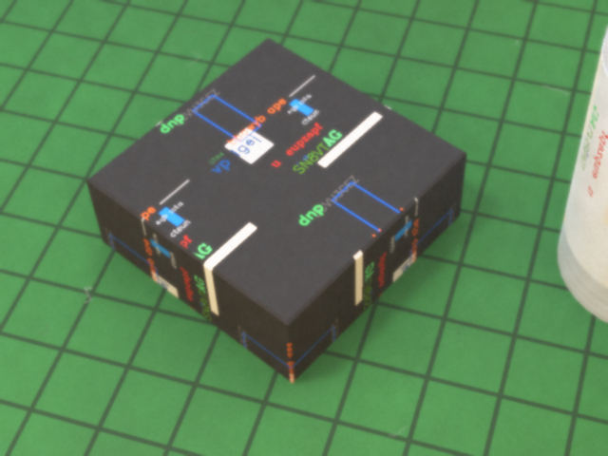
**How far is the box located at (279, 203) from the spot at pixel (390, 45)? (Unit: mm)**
105

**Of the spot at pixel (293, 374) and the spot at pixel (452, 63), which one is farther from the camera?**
spot at pixel (452, 63)

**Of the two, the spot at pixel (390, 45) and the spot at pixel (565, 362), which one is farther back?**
spot at pixel (390, 45)

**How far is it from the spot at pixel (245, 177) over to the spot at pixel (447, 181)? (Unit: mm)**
57

